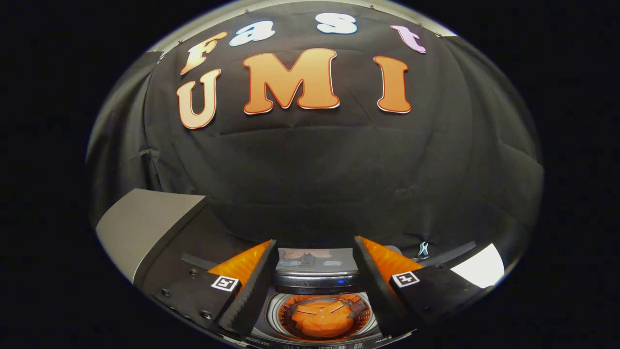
Say how far the point at (224, 136) is from the black cloth wall at (338, 169). Use meters. Just the number. Answer: 0.547
Need depth of the point at (224, 136) from the camera. Use meters. Just the number. Answer: 0.599
Tell me the distance from the viewpoint to the black cloth wall at (338, 169). Use meters. Just the number. Answer: 0.675
In this photo, does the point at (324, 95) lie less than 0.8 meters from the point the shot was taken from? Answer: Yes.
What is the depth value of the point at (418, 197)? Use meters. Just the number. Answer: 0.745
Depth reading at the point at (250, 185)? Use meters. Just the number. Answer: 0.714
